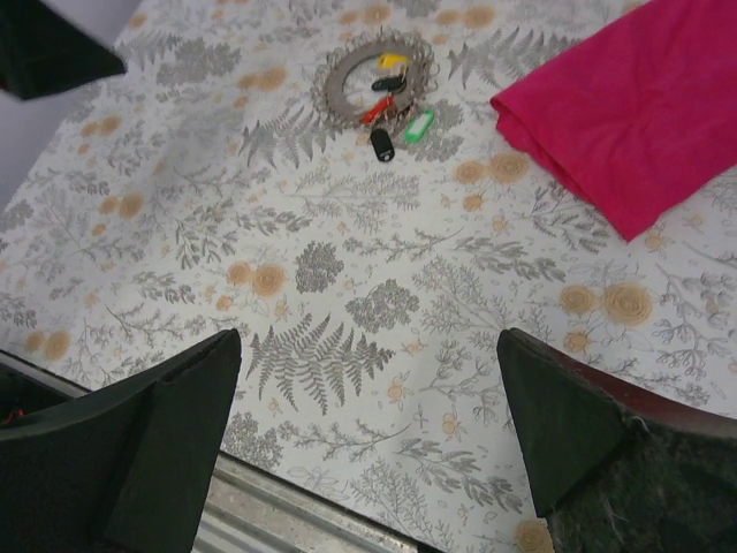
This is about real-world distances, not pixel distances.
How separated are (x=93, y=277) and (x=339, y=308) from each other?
1.148 feet

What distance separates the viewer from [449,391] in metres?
0.41

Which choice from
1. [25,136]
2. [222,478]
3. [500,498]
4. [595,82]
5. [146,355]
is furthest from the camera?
[25,136]

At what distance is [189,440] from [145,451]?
21mm

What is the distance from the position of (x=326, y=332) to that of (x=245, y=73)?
43.0cm

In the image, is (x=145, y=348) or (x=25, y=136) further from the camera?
(x=25, y=136)

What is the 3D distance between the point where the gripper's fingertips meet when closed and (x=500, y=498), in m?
0.28

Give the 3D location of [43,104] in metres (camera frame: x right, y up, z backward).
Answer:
(-0.563, 0.303, -0.761)

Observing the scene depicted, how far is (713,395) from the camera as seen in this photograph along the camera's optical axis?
35.0 cm

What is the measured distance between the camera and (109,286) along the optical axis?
568 mm

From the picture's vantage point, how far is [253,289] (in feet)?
1.66

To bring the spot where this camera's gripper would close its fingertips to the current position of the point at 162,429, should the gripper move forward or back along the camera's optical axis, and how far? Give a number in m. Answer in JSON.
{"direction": "back", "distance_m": 0.055}

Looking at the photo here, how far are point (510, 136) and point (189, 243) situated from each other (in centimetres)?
39.8

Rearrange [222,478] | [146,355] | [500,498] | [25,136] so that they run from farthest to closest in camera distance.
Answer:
[25,136]
[146,355]
[222,478]
[500,498]

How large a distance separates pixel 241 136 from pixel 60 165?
1.055 ft

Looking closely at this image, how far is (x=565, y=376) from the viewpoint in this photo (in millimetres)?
101

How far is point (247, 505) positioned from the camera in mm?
416

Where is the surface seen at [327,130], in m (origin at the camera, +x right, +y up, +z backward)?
(-0.057, 0.190, -0.568)

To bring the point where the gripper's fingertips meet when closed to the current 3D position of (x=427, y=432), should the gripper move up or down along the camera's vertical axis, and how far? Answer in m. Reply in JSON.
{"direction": "down", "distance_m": 0.115}

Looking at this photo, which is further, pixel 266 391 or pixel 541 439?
pixel 266 391

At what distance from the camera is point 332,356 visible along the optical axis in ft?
1.47

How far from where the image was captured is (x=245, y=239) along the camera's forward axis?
537 millimetres

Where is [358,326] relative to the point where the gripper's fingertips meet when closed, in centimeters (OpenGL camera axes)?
(-1.3, -2.7, -30.5)

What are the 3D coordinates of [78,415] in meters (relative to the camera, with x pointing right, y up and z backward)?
(-0.051, -0.023, -0.077)

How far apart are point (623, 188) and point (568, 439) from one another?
1.269 feet

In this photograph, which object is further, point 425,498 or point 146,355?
point 146,355

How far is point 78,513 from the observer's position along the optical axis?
6.9 centimetres
